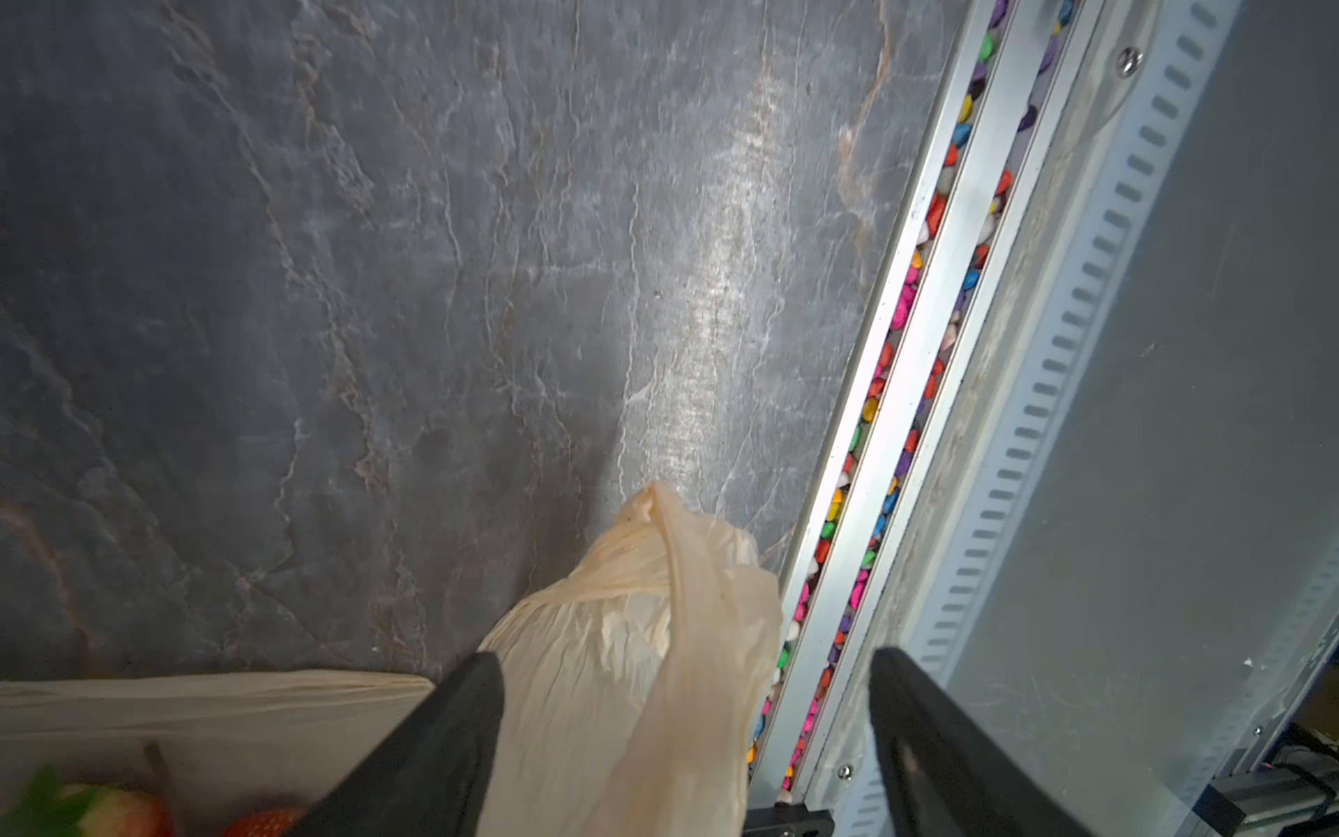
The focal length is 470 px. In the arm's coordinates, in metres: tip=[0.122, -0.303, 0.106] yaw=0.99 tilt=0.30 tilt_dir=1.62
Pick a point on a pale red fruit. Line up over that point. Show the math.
Pale red fruit: at (115, 811)
Going straight down, the gripper lands at: (609, 477)
Offset right in the image: about -0.176 m
Offset up in the image: about -0.094 m
Image right, in the arm's axes = (cos(yaw), sin(yaw)) = (cos(0.99), sin(0.99)) = (0.549, 0.836)
Image up, in the arm's axes = (-sin(yaw), cos(yaw)) = (-0.836, 0.549)
Move = offset right * image right + offset up * image up = -0.176 * (0.549, 0.836) + (-0.094) * (-0.836, 0.549) = (-0.018, -0.199) m
Goal = tip + move = (0.122, -0.303) + (-0.018, -0.199) = (0.104, -0.502) m
Distance to move = sqrt((-0.018)^2 + (-0.199)^2) = 0.200 m
Lined up already (within 0.02 m)? 0.200 >= 0.02, so no
